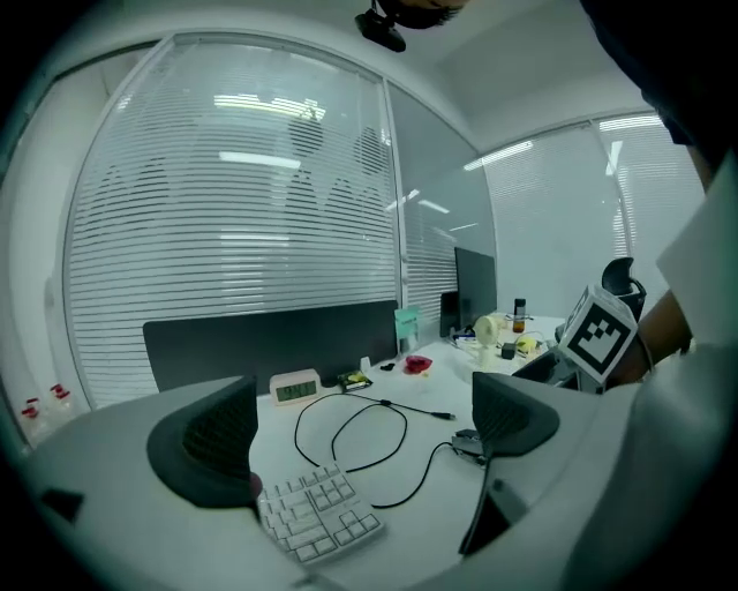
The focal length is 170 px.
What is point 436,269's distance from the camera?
36.50 inches

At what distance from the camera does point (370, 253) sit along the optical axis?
2.276 ft

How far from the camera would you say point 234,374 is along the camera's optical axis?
383 mm

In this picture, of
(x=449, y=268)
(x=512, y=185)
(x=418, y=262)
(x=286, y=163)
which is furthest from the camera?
(x=512, y=185)

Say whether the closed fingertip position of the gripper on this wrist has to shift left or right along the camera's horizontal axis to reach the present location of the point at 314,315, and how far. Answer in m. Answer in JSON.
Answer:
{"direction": "left", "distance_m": 0.178}

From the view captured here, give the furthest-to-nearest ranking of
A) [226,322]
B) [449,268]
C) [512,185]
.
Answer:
[512,185], [449,268], [226,322]

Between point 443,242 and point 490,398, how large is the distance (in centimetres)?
102.7

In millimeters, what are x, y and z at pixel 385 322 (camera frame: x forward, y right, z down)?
(680, 63, 113)

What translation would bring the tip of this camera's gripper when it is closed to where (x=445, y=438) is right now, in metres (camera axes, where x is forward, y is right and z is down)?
(0.189, 0.157, 0.260)

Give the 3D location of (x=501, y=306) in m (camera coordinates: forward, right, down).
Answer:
(1.491, 1.299, 0.124)

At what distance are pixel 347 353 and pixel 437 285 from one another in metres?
0.626

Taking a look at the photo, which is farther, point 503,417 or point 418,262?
point 418,262

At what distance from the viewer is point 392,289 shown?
0.761 m

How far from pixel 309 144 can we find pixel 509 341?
4.415 ft

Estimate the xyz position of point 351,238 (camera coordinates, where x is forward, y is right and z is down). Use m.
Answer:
(0.643, -0.071, -0.212)

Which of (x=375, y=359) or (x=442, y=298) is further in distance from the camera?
(x=442, y=298)

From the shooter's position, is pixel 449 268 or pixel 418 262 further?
pixel 449 268

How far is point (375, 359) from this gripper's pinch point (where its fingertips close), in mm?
583

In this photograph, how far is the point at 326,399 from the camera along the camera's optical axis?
1.491 ft

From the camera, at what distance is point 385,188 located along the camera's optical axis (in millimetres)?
731

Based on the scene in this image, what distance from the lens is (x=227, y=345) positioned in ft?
1.236

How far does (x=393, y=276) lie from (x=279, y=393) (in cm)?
60.9

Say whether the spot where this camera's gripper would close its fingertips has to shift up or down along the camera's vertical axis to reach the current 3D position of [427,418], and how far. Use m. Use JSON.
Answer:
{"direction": "down", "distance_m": 0.256}

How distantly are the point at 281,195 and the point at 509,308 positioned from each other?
1944 mm

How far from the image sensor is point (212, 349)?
0.353 m

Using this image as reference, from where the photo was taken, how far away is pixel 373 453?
0.905ft

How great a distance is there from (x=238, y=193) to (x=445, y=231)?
1040mm
